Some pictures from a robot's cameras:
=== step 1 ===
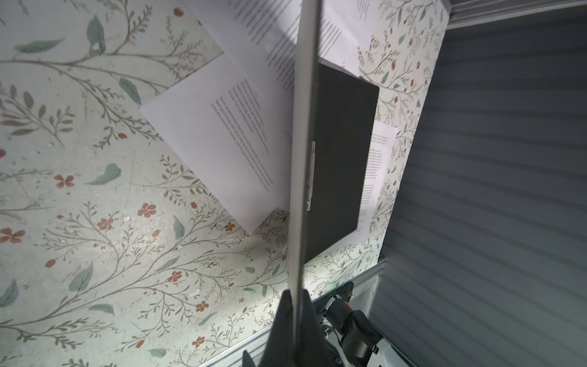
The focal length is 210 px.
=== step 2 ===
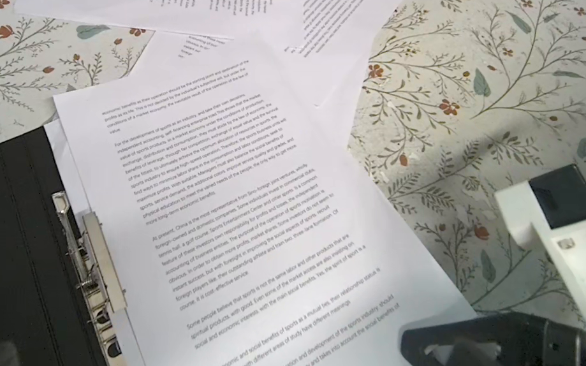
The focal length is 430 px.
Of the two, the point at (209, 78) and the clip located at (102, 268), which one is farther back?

Farther: the point at (209, 78)

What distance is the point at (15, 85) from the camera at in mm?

That's 349 mm.

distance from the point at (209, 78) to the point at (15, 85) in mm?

approx 176 mm

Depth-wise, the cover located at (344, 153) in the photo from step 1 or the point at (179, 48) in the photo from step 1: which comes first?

The point at (179, 48) in the photo from step 1, it seems.

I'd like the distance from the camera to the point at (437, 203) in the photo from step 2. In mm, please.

The depth is 390 mm.

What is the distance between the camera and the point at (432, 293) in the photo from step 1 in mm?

Looks like 649 mm.

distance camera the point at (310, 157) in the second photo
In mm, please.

The camera is 381 mm from the point at (310, 157) in the second photo.

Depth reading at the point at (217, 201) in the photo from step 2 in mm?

It's about 346 mm away.

